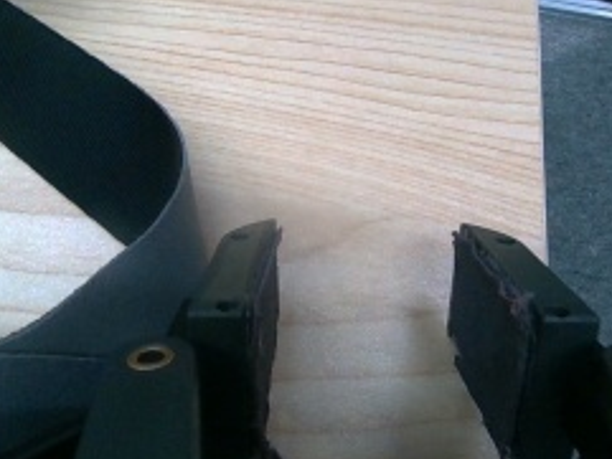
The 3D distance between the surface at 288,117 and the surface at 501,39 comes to 6.7 cm.
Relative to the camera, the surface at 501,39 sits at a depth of 15.7 cm.
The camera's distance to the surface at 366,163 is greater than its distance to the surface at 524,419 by 6.2 cm.
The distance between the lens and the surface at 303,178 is 13.1 cm.
